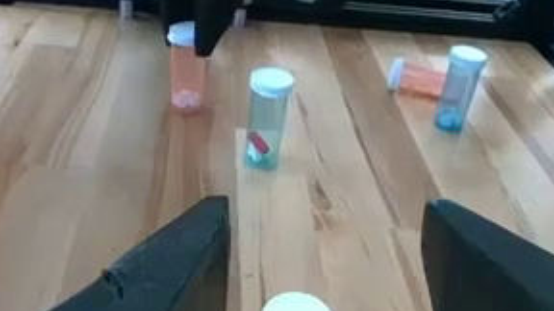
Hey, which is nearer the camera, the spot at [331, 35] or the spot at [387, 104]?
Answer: spot at [387, 104]
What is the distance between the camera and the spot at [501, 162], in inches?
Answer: 17.6
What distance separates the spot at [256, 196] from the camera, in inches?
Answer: 15.0
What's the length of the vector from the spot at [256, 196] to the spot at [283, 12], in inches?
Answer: 11.2
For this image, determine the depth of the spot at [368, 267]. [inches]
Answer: 13.5
